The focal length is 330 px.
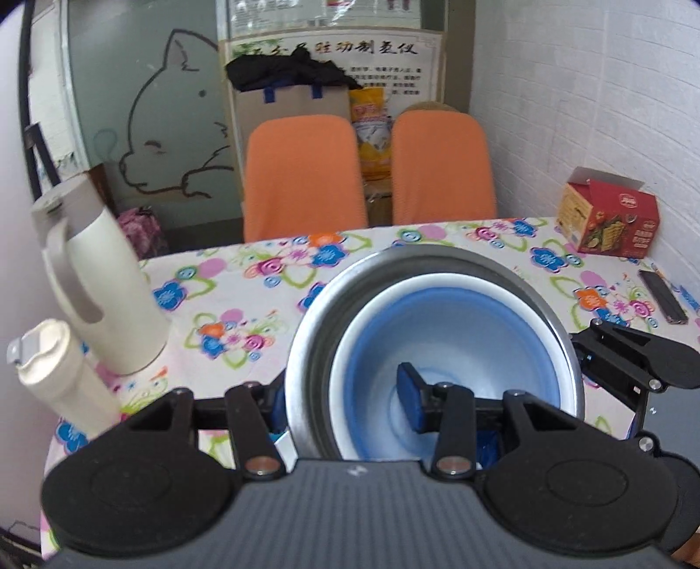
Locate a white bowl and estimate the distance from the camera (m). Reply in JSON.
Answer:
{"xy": [438, 282], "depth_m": 0.142}

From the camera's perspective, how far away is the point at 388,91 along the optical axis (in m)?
1.220

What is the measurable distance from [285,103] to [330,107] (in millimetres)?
170

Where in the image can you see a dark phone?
(663,296)

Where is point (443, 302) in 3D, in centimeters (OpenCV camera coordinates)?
(3.8, 0.5, 14.6)

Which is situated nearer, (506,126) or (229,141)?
(506,126)

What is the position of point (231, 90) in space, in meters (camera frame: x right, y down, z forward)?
(-0.518, -0.795, 1.037)

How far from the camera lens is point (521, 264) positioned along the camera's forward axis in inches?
21.16

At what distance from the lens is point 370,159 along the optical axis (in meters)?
1.265

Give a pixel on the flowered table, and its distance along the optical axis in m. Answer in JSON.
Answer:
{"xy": [245, 315], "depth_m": 0.447}

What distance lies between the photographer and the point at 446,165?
998 millimetres

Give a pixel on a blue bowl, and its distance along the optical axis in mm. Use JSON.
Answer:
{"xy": [460, 333], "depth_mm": 156}

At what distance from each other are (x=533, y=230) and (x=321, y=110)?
34.42 inches

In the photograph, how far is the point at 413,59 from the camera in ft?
3.698

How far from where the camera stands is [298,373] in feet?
0.374

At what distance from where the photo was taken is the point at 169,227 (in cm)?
147.6

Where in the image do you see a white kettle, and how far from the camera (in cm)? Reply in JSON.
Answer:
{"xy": [92, 280], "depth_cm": 26.6}

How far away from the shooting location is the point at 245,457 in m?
0.062

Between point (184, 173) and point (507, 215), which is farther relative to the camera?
point (184, 173)

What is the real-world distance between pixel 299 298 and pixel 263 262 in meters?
0.121

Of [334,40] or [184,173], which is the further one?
[184,173]

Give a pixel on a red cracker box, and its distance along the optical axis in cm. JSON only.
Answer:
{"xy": [608, 219], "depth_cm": 50.6}

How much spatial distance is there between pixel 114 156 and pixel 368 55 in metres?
1.280
